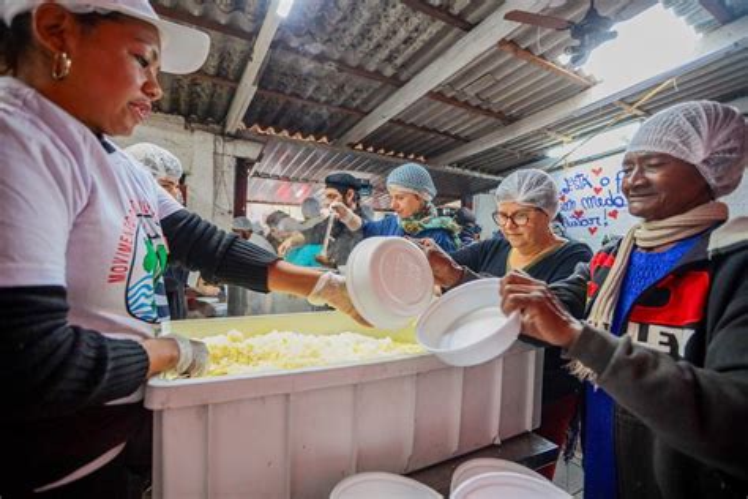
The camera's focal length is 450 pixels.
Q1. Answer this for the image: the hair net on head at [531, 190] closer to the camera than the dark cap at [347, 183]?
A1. Yes

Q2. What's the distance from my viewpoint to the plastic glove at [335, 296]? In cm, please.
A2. 116.2 cm

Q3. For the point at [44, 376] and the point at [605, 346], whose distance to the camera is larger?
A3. The point at [605, 346]

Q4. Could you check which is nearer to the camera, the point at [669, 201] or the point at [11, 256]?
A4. The point at [11, 256]

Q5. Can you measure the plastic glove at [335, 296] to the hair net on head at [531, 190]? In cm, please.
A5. 86.8 cm

